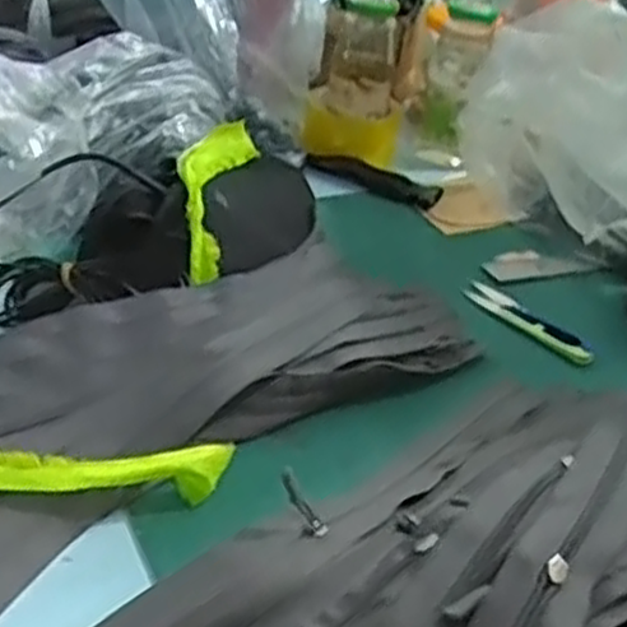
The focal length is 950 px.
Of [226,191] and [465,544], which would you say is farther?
[226,191]

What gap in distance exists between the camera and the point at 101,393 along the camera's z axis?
0.542m

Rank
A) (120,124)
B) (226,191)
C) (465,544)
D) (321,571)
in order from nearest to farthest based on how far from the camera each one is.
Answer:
(465,544)
(321,571)
(226,191)
(120,124)

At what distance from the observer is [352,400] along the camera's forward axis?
0.627m

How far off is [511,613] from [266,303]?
273 mm

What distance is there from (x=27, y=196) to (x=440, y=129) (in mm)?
432

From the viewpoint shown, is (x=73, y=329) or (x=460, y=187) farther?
(x=460, y=187)

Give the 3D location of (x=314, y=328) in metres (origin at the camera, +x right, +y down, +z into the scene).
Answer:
(0.000, 0.009, 0.615)

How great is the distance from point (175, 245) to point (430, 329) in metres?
0.191

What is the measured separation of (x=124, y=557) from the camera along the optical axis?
0.497m

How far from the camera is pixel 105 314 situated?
1.890 feet

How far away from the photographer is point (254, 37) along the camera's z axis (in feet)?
3.018

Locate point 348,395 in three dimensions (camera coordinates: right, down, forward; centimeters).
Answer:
(2.3, 5.4, 62.6)

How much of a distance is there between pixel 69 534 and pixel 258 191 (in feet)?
1.006

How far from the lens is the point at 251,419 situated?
575 mm

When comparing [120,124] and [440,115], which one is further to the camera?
[440,115]

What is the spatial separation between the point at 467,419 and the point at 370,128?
1.293 feet

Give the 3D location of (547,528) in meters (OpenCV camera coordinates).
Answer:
(0.105, 0.096, 0.430)

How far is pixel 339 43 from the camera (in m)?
0.927

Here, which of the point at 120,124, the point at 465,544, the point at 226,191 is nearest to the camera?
the point at 465,544

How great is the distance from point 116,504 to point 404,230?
1.382ft

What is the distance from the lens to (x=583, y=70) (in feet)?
2.276

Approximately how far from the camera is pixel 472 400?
25.02 inches
